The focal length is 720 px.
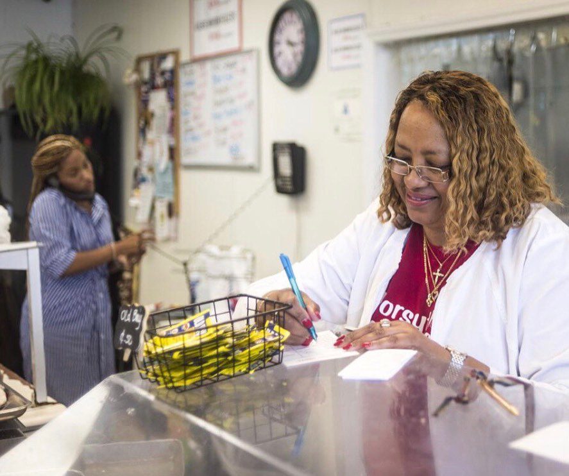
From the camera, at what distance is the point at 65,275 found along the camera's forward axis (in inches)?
127

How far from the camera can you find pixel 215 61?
4145mm

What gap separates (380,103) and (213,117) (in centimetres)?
131

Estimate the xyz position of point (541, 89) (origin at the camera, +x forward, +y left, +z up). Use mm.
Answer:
(2727, -980, 566)

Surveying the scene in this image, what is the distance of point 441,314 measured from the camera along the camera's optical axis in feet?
4.99

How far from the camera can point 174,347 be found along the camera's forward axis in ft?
3.58

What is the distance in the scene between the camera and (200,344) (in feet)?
3.62

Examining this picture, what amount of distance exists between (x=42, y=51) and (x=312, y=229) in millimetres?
2322

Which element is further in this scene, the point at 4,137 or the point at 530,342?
the point at 4,137

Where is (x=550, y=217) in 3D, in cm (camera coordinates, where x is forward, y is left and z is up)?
(151, -56, 4)

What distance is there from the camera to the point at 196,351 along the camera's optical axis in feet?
3.63

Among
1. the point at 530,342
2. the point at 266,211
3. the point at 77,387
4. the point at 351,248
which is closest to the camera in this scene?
the point at 530,342

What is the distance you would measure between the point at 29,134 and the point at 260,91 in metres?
1.65

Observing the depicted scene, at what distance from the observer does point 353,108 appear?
3.33 m

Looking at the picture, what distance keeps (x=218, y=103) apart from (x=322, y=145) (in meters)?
0.91

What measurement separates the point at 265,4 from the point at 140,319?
2.74 metres

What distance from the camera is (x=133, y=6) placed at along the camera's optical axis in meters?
4.80

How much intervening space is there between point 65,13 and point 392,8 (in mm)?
3278

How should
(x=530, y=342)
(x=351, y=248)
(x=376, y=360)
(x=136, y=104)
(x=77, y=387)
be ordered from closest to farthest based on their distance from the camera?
1. (x=376, y=360)
2. (x=530, y=342)
3. (x=351, y=248)
4. (x=77, y=387)
5. (x=136, y=104)

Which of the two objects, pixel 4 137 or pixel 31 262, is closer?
pixel 31 262

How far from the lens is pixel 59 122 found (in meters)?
4.56

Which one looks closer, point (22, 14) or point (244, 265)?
point (244, 265)

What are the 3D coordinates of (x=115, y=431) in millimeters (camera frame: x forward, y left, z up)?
(1032, 244, -279)
